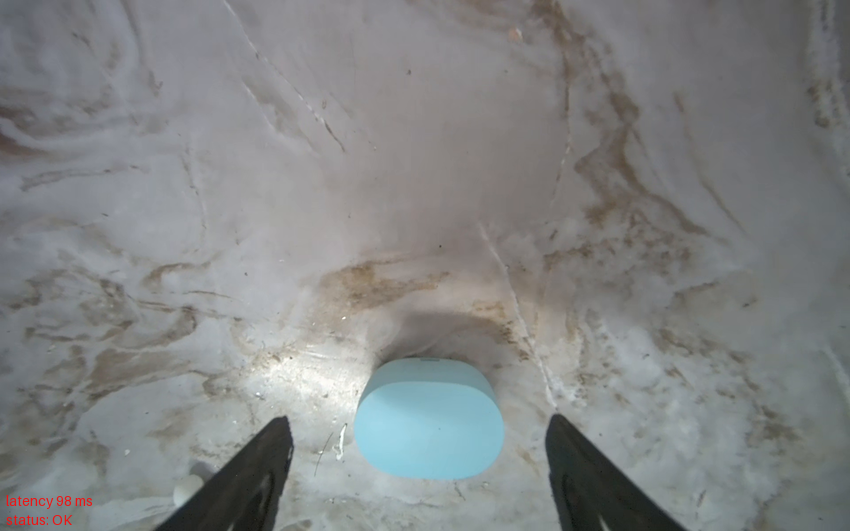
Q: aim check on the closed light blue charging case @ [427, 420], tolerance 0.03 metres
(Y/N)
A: Y
